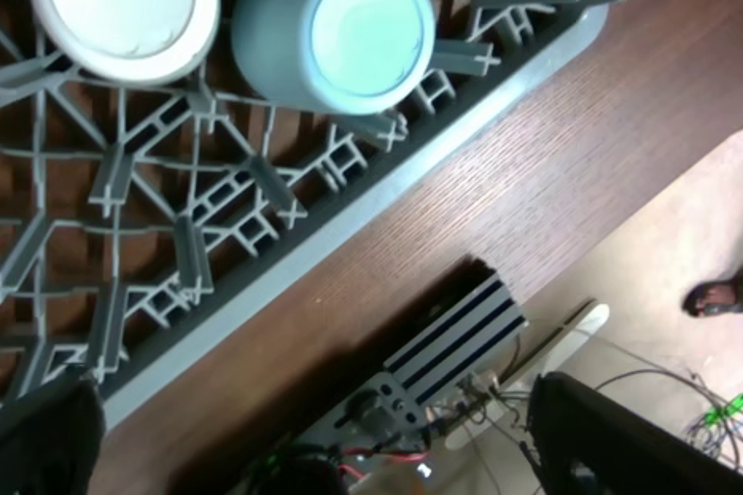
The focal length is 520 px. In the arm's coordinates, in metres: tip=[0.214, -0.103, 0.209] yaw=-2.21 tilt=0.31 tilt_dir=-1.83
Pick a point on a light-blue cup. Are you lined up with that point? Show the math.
Light-blue cup: pixel (333, 15)
Spot straight below the gripper: (213, 162)
Gap right in the image: about 0.037 m
Gap up in the image: about 0.071 m
Image right, in the arm's axes = (cos(yaw), sin(yaw)) = (cos(-2.21), sin(-2.21)) = (-0.597, -0.803)
Image up, in the arm's axes = (-sin(yaw), cos(yaw)) = (0.803, -0.597)
Move = gap right * image right + gap up * image up = 0.037 * (-0.597, -0.803) + 0.071 * (0.803, -0.597) = (0.035, -0.072) m
Goal = tip + move = (0.214, -0.103) + (0.035, -0.072) = (0.249, -0.175) m
Length of the move = sqrt(0.035^2 + (-0.072)^2) = 0.080 m
Lined up (within 0.02 m)? 0.080 >= 0.02, so no
